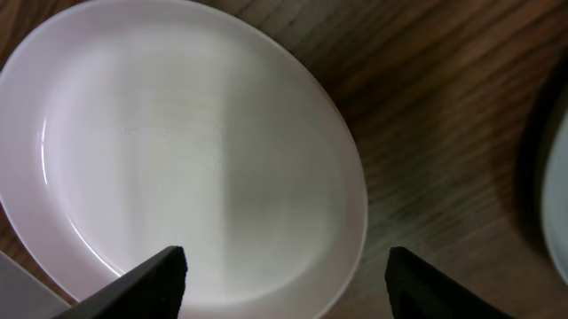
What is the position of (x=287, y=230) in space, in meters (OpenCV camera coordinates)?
(0.004, 0.039, 0.155)

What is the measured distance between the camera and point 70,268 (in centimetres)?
16.9

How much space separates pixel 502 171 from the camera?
13.0 cm

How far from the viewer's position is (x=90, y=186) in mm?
160

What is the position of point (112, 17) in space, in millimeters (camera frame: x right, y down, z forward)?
(-76, -64, 129)

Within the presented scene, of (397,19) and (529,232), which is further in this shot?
(529,232)

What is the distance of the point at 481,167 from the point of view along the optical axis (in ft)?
0.43

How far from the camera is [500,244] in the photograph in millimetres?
142

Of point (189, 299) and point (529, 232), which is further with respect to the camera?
point (189, 299)

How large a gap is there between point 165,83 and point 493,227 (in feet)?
0.57

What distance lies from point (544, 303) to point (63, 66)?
272mm

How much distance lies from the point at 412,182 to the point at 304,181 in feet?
0.17

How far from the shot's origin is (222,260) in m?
0.17

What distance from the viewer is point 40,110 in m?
0.15

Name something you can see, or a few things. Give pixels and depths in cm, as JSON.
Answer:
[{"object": "plate", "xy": [177, 151], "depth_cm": 14.8}]

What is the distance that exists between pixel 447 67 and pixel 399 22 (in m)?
0.03

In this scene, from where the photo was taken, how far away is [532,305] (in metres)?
0.15

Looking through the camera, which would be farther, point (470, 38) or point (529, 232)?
point (529, 232)
